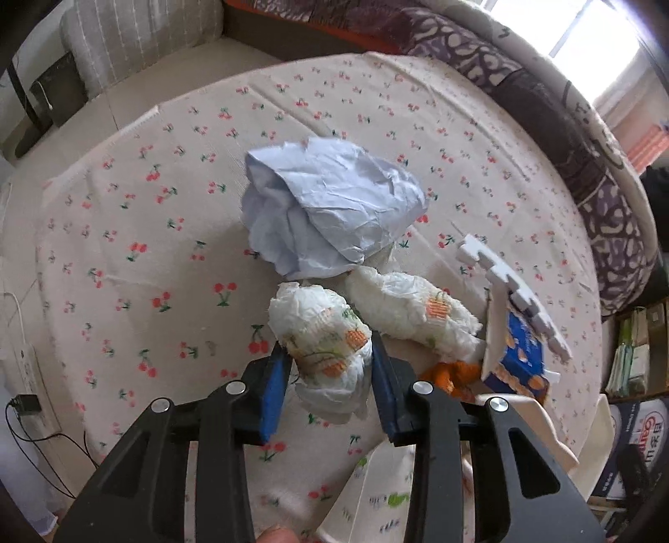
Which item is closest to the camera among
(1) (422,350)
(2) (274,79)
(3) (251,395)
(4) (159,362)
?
(3) (251,395)

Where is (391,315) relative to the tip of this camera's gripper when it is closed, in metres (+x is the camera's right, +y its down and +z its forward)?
(0.035, -0.013, 0.011)

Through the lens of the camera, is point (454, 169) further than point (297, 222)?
Yes

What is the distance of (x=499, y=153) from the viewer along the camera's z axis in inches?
9.54

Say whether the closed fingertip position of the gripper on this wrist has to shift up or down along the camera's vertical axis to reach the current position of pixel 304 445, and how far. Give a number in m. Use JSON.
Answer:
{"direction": "down", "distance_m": 0.064}

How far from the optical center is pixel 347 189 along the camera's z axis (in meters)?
0.117

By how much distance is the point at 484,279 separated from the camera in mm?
186

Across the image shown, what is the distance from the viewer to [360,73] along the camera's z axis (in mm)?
248

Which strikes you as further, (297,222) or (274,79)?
(274,79)

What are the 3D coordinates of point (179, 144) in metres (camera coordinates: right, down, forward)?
(-0.129, -0.114, 0.173)

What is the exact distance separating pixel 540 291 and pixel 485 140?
192mm

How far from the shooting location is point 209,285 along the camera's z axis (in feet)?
0.480

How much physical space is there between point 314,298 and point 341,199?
0.152 feet

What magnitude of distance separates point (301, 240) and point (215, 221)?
82 millimetres

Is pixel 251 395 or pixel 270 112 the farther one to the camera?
pixel 270 112

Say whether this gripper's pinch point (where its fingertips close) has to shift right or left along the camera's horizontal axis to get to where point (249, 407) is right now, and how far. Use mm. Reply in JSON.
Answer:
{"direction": "left", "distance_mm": 25}

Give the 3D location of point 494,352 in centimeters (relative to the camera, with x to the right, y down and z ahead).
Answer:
(10.4, 4.8, 13.4)

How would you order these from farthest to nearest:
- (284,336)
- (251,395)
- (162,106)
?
(162,106) > (284,336) > (251,395)

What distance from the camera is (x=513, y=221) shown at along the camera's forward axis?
0.214 meters

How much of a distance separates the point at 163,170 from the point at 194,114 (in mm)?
73

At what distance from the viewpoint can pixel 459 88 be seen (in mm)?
293

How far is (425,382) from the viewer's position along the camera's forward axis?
0.255ft

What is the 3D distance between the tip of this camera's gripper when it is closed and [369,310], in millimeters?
31

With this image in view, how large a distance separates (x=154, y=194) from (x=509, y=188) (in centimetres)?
34.8

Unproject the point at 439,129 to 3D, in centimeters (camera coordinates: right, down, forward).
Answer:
(12.2, -16.4, 23.4)

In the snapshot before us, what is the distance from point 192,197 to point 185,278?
0.061 m

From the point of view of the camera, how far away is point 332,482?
12.2 centimetres
